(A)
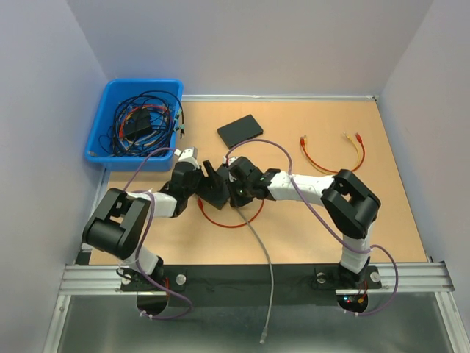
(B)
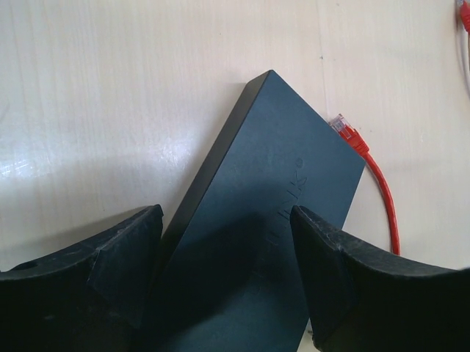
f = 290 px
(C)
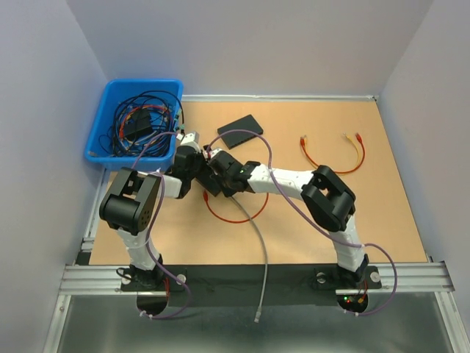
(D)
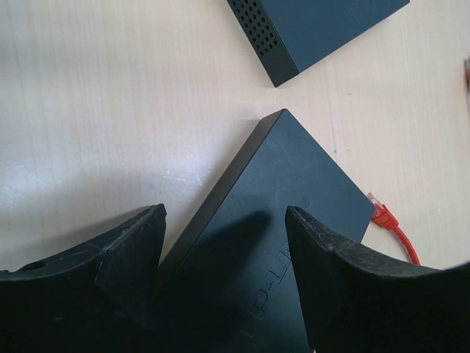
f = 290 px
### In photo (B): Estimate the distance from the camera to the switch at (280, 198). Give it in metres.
0.169 meters.

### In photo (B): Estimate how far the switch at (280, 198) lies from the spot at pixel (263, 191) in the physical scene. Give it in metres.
0.013 meters.

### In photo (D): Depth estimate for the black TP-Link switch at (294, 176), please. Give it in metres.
0.162 meters.

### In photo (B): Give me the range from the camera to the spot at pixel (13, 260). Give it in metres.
0.122 meters.

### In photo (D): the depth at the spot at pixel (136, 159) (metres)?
0.149 meters.

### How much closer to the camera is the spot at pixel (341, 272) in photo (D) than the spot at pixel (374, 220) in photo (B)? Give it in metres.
0.177 meters.

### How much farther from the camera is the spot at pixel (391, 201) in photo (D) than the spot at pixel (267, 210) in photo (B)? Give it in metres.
0.085 meters.

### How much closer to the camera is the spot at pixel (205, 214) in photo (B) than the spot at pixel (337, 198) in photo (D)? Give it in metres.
0.033 meters.

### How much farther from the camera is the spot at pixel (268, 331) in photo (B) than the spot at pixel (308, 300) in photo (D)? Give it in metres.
0.054 meters.

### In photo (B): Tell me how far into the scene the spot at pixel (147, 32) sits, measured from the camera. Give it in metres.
0.153 meters.

